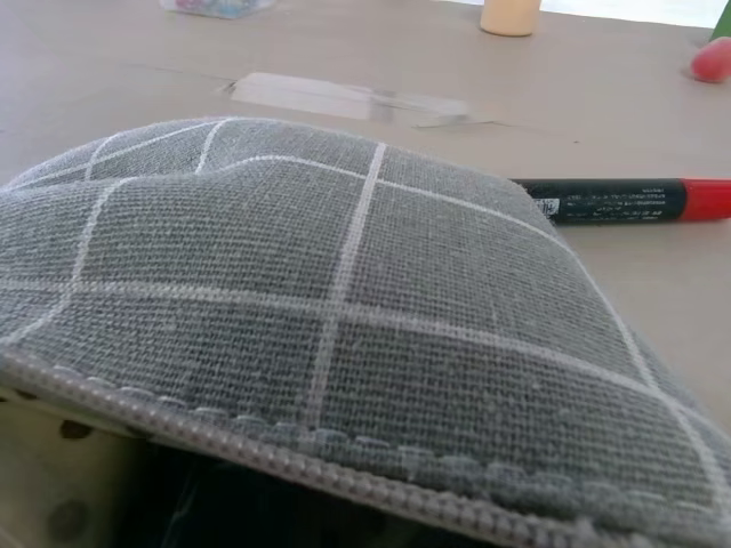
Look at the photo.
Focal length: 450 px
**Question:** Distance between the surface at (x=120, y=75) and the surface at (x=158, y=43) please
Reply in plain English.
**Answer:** Looks like 0.092 m.

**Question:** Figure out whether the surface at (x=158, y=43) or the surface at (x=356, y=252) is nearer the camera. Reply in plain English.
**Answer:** Pretty sure it's the surface at (x=356, y=252).

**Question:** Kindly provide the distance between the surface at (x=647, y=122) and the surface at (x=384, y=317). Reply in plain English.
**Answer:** Somewhere around 0.315 m.

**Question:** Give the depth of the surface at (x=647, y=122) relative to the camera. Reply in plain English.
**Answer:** About 0.294 m from the camera.

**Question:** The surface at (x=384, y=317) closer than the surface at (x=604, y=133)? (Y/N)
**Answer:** Y.

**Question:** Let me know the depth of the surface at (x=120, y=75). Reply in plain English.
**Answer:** It's 0.332 m away.

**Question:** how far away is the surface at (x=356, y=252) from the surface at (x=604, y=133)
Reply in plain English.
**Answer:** Straight line: 0.275 m.

